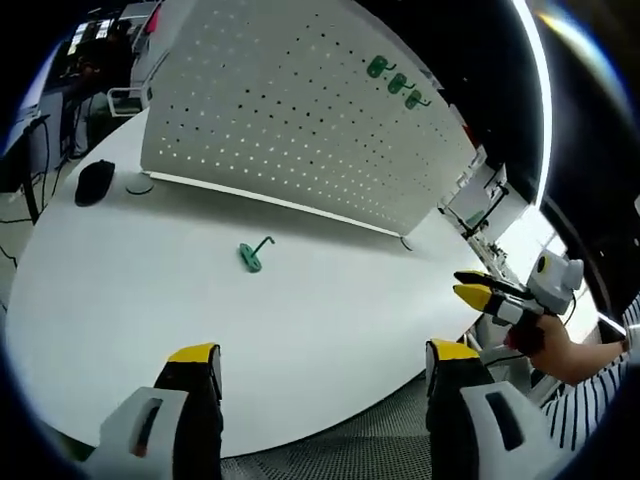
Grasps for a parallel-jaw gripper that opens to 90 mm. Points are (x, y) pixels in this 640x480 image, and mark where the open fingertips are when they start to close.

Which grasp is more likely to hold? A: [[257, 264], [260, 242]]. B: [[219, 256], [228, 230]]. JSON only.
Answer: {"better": "A", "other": "misses"}

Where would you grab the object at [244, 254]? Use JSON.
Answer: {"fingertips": [[259, 239], [271, 265]]}

